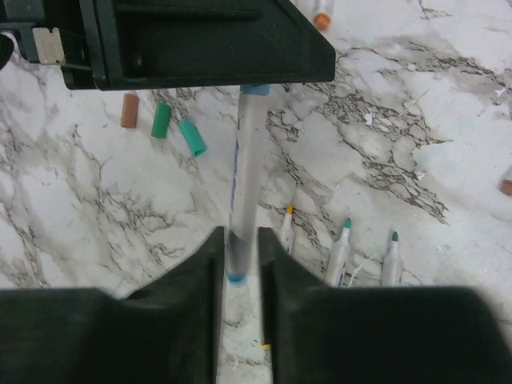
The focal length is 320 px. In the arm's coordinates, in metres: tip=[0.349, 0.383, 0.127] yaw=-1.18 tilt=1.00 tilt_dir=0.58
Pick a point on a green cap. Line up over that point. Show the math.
Green cap: pixel (193, 138)
Where the gripper would land: (243, 232)
Gap right in the picture ≈ -0.076 m
Gap up in the picture ≈ 0.077 m
Picture right, in the arm's axes = (cos(yaw), sin(yaw)) = (cos(-1.18), sin(-1.18)) = (0.381, -0.925)
Picture up, in the arm's axes = (-sin(yaw), cos(yaw)) = (0.925, 0.381)
Move = gap right × picture right + gap up × picture up = -0.076 × (0.381, -0.925) + 0.077 × (0.925, 0.381) = (0.042, 0.100) m
New position = tip + move = (0.349, 0.383) + (0.042, 0.100) = (0.391, 0.483) m
Distance to move = √(0.042² + 0.100²) = 0.108 m
Lined up before the move (within 0.02 m)? 0.108 ≥ 0.02, so no
